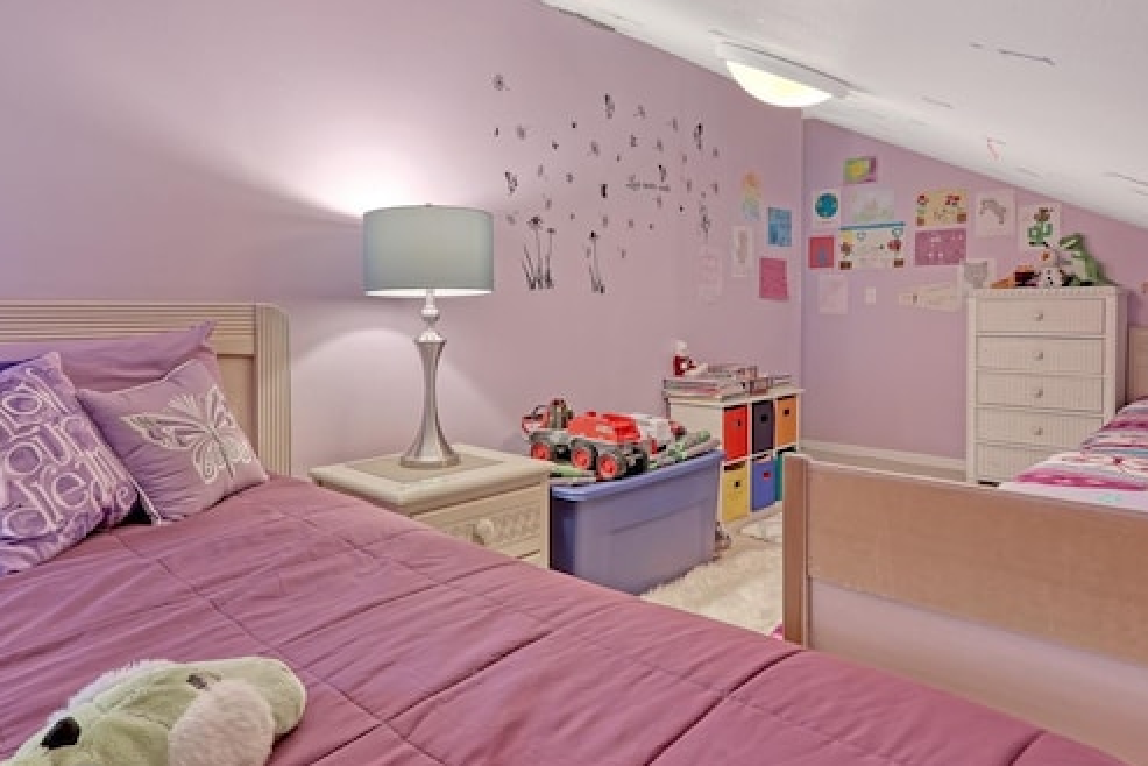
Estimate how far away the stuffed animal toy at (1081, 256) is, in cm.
378.1
